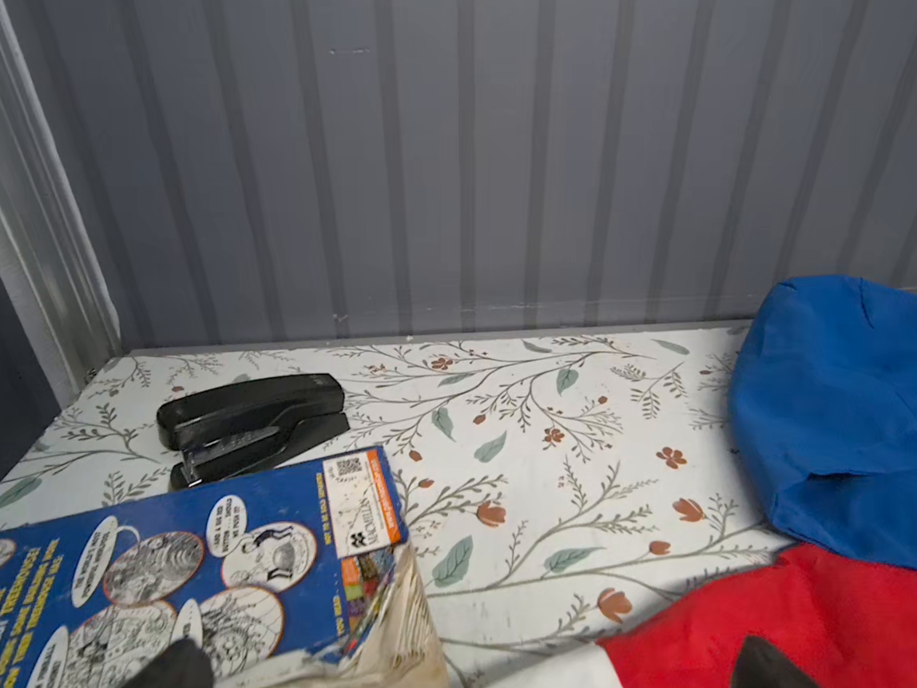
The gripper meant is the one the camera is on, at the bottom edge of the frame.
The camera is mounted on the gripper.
Query: How far ahead, along the approach direction, is the worn blue paperback book at 130,593 from the gripper fingers? A rough figure will do. Answer in a sentence.
Result: I'd say 92 mm.
Query: From the jaws, how far left or right is the worn blue paperback book at 130,593? A rough figure will do. Tell me briefly.
Result: Approximately 135 mm to the left.
Query: Need the left-right offset of the black stapler at 250,419 wrt the fingertips. A rough figure will do. Tell me briefly.
Result: Maybe 119 mm to the left.
